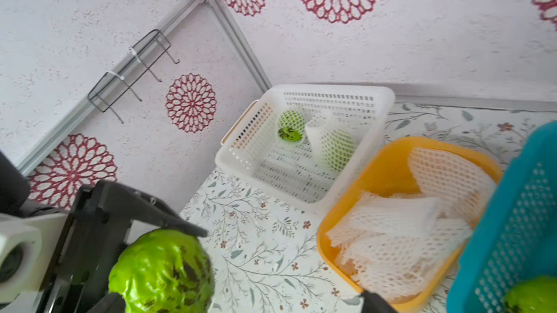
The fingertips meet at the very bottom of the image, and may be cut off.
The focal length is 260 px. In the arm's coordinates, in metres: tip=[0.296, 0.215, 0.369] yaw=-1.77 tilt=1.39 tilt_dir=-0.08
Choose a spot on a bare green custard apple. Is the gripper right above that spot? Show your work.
Bare green custard apple: at (164, 285)
Going straight down, the gripper lands: below the image
Gap right in the image ≈ -0.065 m
Gap up in the image ≈ 0.032 m
Image right, in the arm's axes = (cos(yaw), sin(yaw)) = (cos(-1.77), sin(-1.77)) = (-0.198, -0.980)
Image up, in the arm's axes = (-sin(yaw), cos(yaw)) = (0.980, -0.198)
Move = gap right × image right + gap up × image up = -0.065 × (-0.198, -0.980) + 0.032 × (0.980, -0.198) = (0.044, 0.057) m
Target = tip + move = (0.296, 0.215) + (0.044, 0.057) = (0.340, 0.272) m
Distance to move = √(0.044² + 0.057²) = 0.072 m
Lined up (within 0.02 m)? 0.072 ≥ 0.02, so no
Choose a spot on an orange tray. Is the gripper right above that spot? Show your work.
Orange tray: at (379, 160)
Going straight down, the gripper lands: below the image
Gap right in the image ≈ 0.092 m
Gap up in the image ≈ 0.312 m
Image right, in the arm's axes = (cos(yaw), sin(yaw)) = (cos(-1.77), sin(-1.77)) = (-0.198, -0.980)
Image up, in the arm's axes = (-sin(yaw), cos(yaw)) = (0.980, -0.198)
Move = gap right × image right + gap up × image up = 0.092 × (-0.198, -0.980) + 0.312 × (0.980, -0.198) = (0.288, -0.152) m
Target = tip + move = (0.296, 0.215) + (0.288, -0.152) = (0.584, 0.063) m
Distance to move = √(0.288² + (-0.152)²) = 0.326 m
Lined up (within 0.02 m)? 0.326 ≥ 0.02, so no
